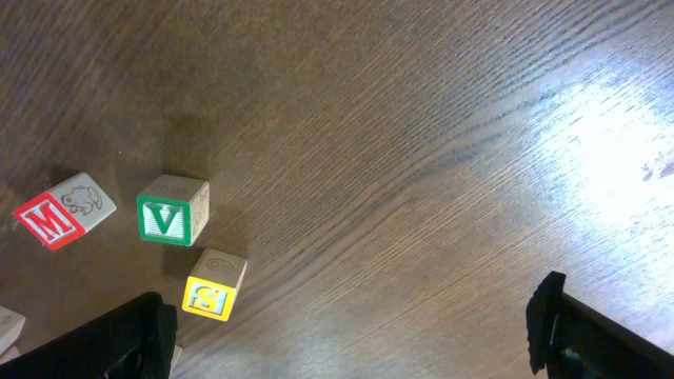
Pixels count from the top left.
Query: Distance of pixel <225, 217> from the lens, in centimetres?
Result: 22.5cm or so.
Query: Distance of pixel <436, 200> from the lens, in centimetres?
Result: 21.7cm or so.
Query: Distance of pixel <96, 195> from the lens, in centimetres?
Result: 21.2cm or so.
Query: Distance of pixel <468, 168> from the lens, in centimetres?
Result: 20.8cm or so.
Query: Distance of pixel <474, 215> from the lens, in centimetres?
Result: 22.1cm or so.
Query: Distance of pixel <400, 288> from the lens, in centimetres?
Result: 24.9cm or so.
